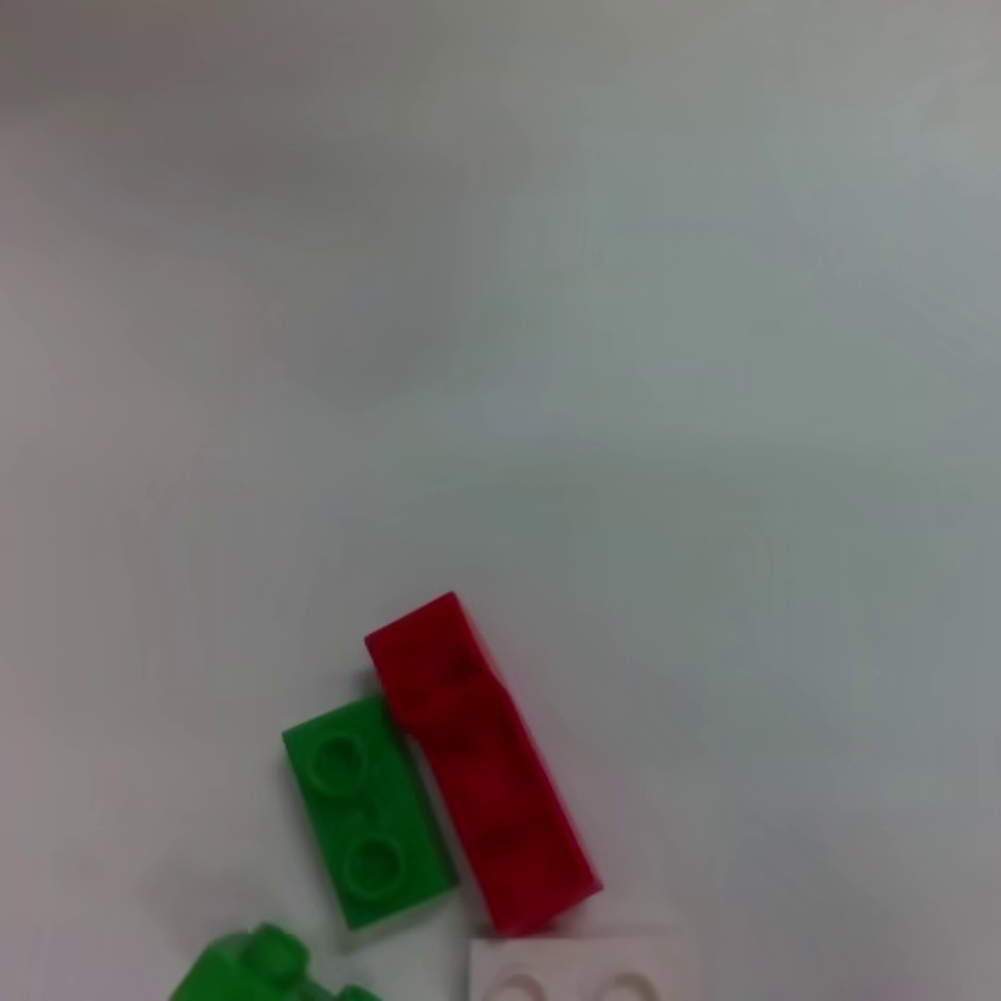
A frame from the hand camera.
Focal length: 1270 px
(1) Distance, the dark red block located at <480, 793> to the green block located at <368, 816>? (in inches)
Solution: 0.6 inches
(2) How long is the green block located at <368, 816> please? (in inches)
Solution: 1.2 inches
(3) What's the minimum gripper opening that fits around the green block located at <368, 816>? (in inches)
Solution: 0.7 inches
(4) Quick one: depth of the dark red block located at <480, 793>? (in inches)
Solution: 7.2 inches
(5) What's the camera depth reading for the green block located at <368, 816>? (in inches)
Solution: 7.1 inches
